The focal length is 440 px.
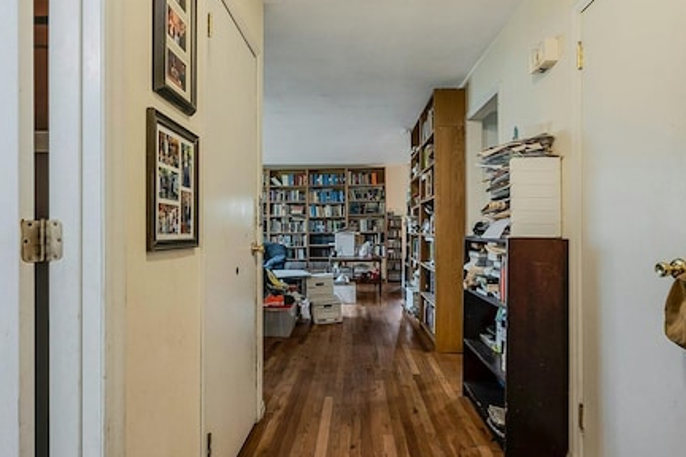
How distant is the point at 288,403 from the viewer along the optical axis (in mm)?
2599

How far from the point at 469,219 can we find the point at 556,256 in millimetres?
1853

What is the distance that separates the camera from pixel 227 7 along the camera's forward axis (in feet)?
5.80

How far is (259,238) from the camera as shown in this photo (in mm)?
2343

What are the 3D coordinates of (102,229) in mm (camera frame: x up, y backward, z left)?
(-1, -885, 492)

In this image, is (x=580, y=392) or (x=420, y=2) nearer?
(x=580, y=392)

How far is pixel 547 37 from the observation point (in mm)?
2144

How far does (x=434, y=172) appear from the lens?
158 inches

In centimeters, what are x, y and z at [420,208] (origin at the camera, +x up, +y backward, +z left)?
(22, -485, -85)

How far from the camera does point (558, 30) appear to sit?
2.04 metres

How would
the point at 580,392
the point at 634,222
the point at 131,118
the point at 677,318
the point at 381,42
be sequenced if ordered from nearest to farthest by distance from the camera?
the point at 131,118 < the point at 677,318 < the point at 634,222 < the point at 580,392 < the point at 381,42

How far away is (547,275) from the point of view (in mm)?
1928

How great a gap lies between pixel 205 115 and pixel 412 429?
1.84 meters

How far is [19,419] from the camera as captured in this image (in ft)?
2.66

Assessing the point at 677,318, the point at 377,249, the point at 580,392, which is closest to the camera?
the point at 677,318

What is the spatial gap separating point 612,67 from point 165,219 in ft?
5.42

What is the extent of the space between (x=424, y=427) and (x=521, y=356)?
2.34ft

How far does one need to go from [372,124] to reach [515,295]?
3815 millimetres

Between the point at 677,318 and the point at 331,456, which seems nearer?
the point at 677,318

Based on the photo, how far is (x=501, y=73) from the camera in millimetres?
2834

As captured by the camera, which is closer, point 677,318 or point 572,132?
point 677,318

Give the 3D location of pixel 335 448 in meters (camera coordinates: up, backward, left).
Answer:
(-1.04, -2.07, 0.04)

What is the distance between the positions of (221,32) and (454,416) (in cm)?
225
